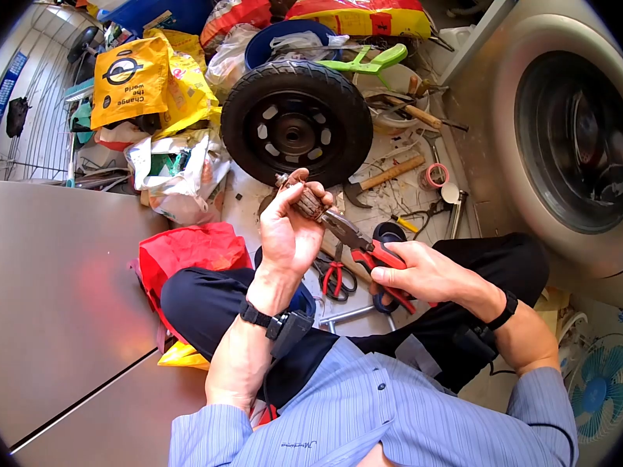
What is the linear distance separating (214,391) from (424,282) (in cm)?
33.2

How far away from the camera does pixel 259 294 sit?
310 millimetres

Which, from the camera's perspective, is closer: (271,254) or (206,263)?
(271,254)

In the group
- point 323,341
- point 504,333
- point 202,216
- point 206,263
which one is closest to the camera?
point 504,333

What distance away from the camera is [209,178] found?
635mm

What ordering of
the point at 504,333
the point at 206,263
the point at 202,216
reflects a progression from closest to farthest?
the point at 504,333, the point at 206,263, the point at 202,216

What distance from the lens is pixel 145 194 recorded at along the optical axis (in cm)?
60.5

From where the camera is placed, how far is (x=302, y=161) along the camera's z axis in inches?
26.93

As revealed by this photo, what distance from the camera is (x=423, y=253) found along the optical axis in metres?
0.267

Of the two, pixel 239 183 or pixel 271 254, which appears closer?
pixel 271 254

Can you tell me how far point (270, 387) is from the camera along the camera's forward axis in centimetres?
35.3

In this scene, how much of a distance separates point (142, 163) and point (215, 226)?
0.311 meters

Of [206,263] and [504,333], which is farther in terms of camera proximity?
[206,263]

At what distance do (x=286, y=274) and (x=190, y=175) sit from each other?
1.510 ft

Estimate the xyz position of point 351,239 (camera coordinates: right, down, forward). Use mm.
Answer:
(52, 8, 309)

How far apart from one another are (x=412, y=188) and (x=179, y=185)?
711mm

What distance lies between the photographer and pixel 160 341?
20.80 inches

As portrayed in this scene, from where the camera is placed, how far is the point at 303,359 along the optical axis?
1.288ft

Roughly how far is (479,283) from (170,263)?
21.74 inches

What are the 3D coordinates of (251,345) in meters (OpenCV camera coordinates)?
(-0.083, 0.154, 0.299)

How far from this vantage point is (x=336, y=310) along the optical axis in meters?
0.767

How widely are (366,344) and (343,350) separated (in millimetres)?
76

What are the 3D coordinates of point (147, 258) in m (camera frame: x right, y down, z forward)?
(-0.368, 0.053, 0.446)
